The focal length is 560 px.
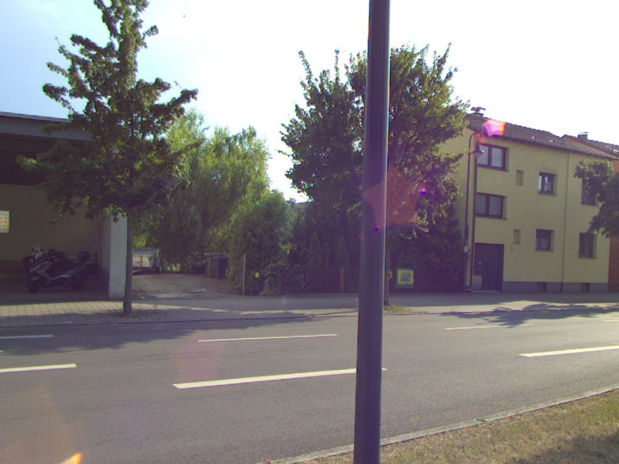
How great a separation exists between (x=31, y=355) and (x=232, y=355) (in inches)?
113

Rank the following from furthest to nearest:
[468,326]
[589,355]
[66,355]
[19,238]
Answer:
1. [19,238]
2. [468,326]
3. [589,355]
4. [66,355]

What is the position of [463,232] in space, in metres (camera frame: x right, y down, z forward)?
(6.90, 0.02, 24.89)

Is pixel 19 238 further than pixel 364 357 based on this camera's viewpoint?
Yes

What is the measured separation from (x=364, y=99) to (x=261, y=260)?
21111 millimetres

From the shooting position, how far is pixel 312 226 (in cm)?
2647

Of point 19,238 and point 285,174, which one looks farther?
point 19,238

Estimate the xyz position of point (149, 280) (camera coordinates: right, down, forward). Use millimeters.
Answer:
(-5882, 1730, 20665)

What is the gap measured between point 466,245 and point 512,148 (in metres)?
5.41

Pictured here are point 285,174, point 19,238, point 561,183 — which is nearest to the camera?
point 285,174

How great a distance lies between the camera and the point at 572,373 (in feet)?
24.2

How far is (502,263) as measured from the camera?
26.4 metres

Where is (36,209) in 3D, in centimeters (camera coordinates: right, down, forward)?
(-1616, -125, 3381)

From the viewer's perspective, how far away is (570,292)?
25.8 m

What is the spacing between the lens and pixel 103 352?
8542 mm

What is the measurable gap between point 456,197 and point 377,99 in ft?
78.7

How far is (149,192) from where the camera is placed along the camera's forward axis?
1398cm

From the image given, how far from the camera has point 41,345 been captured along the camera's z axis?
9116 mm

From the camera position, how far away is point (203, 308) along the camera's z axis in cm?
1526

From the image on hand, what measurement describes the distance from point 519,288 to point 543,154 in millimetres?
6598

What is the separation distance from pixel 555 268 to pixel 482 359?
2237 cm

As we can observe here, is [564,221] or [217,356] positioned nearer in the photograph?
[217,356]

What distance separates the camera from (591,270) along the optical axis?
98.2 ft
